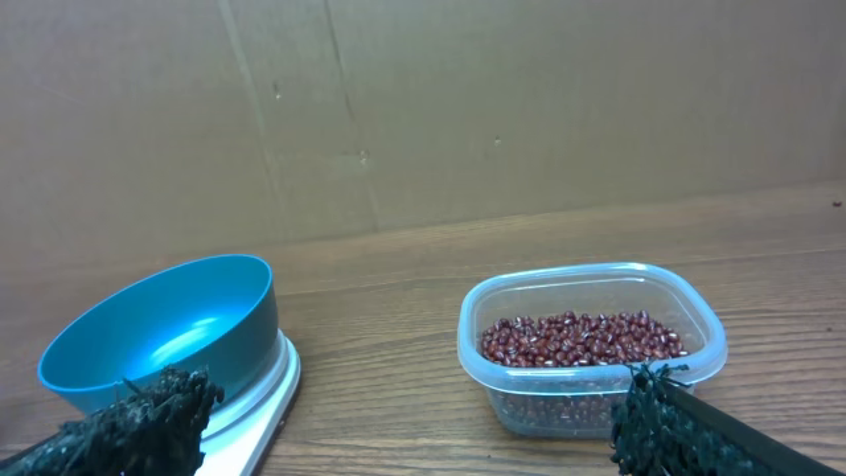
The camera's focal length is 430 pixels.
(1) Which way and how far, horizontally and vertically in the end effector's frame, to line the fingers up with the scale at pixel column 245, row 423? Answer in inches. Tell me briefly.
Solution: Move 5.2 inches to the left and 7.4 inches down.
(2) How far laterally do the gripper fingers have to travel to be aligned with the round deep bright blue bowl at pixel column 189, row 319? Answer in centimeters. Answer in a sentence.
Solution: To be in line with the round deep bright blue bowl at pixel column 189, row 319, the fingertips should slide 22.2 centimeters to the left.
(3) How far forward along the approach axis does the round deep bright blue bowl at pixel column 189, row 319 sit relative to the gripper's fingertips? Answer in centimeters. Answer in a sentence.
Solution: Ignoring sideways offset, the round deep bright blue bowl at pixel column 189, row 319 is ahead of the fingertips along the gripper's axis by 26.6 centimeters.
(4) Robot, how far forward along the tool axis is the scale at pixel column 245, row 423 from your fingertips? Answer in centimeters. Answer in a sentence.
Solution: The axial distance from the jaws to the scale at pixel column 245, row 423 is 15.9 centimeters.
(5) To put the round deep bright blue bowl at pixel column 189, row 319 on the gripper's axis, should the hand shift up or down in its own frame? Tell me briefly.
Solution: Move the gripper down.
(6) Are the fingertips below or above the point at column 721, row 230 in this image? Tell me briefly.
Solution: In the image, the fingertips are below the point at column 721, row 230.
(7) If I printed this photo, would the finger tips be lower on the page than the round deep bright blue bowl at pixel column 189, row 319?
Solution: Yes.
